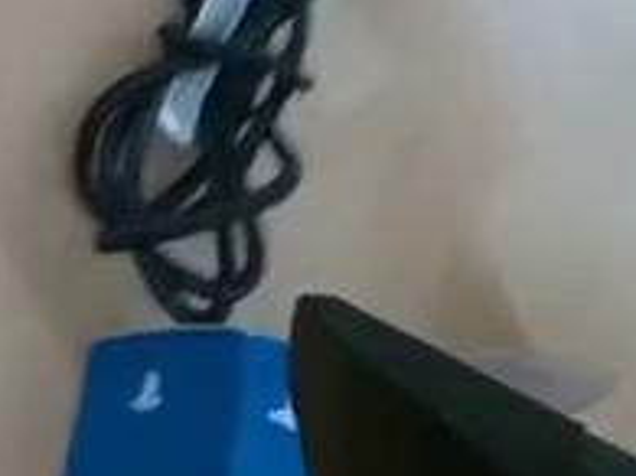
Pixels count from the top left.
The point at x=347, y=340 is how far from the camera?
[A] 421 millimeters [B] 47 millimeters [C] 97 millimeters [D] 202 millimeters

C

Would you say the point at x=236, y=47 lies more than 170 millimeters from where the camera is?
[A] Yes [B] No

A

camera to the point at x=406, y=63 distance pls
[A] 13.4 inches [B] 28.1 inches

A

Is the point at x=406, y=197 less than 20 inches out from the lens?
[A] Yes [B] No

A

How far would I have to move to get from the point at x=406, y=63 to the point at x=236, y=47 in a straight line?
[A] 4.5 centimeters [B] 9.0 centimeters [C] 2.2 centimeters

B

